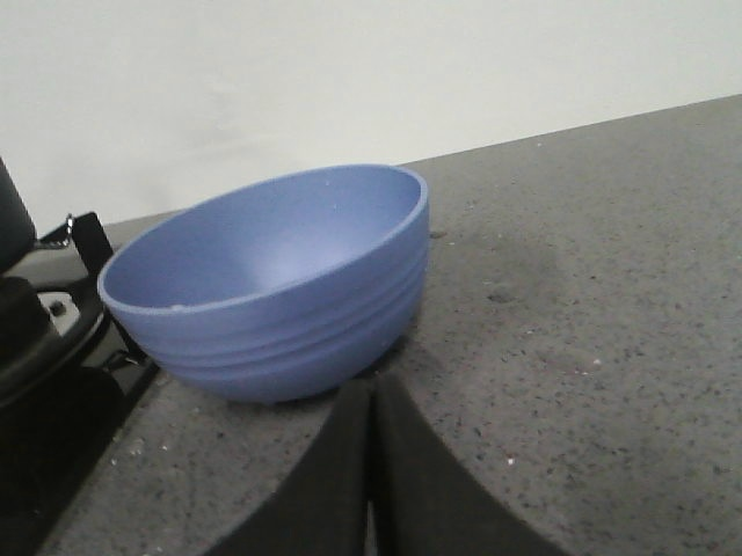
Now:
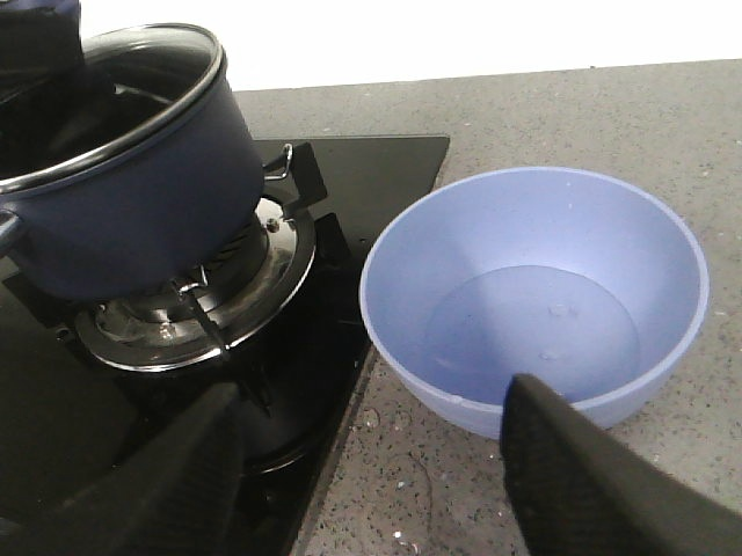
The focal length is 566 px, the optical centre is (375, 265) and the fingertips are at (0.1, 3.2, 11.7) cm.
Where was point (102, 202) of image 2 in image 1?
out of view
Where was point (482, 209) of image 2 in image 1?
[251, 220]
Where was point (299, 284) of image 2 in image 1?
[76, 347]
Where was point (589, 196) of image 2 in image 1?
[348, 189]
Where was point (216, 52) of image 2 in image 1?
out of view
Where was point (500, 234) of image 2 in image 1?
[274, 246]
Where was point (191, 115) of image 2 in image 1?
out of view
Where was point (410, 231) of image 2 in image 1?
[173, 238]
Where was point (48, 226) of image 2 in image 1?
out of view
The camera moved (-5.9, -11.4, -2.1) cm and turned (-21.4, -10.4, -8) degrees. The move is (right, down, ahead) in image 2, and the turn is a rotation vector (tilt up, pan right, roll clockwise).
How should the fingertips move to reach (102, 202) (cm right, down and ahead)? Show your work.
In image 1: out of view, so can't triangulate
Estimated depth ≈ 27.5 cm
Right of the camera ≈ -13.1 cm
Down from the camera ≈ -3.1 cm
From the fingertips = (right, down, depth) - fingertips = (-13.1, -3.1, 27.5) - (0.1, 3.2, 11.7) = (-13.2, -6.3, 15.8) cm
Between the fingers? no
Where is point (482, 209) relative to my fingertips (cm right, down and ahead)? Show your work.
In image 1: (251, 220)
Lens distortion: small
Corrected for the turn = (251, 220) rotated by (21.4, 10.4, 8) degrees = (373, -18)
Shift in y = -18 - 209 = -227 px
Pixels from centre = -18 - 265 = -283 px
Depth = (focal length · move down - pixels from centre · move ahead) / shift = (566 · (-11.4) - (-283) · (-2.1)) / (-227) = (-6452.4 - 594.3) / (-227) = -7046.7 / (-227) = 31.0 cm
Right of the camera = (x - centre x) · depth / focal length = (482 - 375) · 31.0 / 566 = 5.9 cm
Down from the camera = (y - centre y) · depth / focal length = (209 - 265) · 31.0 / 566 = -3.1 cm
From the fingertips = (right, down, depth) - fingertips = (5.9, -3.1, 31.0) - (0.1, 3.2, 11.7) = (5.8, -6.3, 19.3) cm
Between the fingers? no
